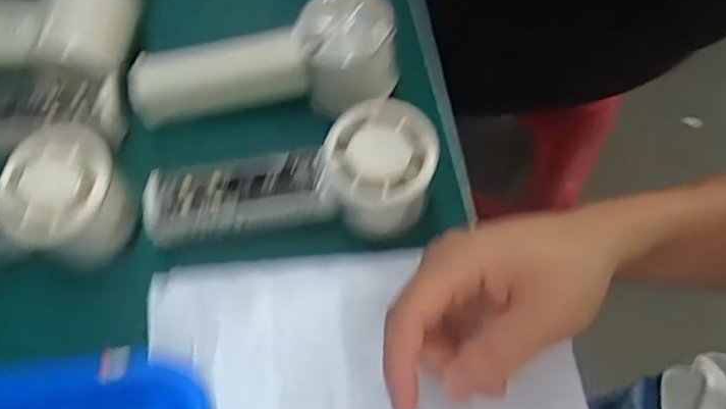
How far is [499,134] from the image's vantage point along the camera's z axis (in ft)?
3.042

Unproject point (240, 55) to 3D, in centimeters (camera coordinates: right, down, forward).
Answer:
(-7.0, -8.5, 37.5)

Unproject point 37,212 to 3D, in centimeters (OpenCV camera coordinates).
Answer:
(-16.1, 0.4, 31.9)

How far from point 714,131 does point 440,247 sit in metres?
1.611

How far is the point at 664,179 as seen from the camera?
1808 mm

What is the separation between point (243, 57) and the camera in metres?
0.376

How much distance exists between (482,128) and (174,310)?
0.633 m

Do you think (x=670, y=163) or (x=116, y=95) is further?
(x=670, y=163)

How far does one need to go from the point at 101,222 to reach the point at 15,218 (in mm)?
43

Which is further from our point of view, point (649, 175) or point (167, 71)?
point (649, 175)

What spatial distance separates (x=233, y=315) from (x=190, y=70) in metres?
0.141

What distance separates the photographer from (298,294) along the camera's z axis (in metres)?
0.372

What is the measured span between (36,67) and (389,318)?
0.249 m

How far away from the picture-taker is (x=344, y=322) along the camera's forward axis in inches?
14.50

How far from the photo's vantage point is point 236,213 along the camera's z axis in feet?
1.162

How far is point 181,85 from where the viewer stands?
381 millimetres

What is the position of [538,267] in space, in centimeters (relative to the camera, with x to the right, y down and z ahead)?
(7.9, 2.8, 31.3)

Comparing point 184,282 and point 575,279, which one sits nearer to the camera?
point 575,279

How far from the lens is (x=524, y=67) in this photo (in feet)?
2.388

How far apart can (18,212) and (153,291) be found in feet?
0.268

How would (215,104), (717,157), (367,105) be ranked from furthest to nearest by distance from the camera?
(717,157) > (215,104) > (367,105)

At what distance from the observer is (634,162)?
1.775m

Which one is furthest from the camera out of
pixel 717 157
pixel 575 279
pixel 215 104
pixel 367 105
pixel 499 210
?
pixel 717 157
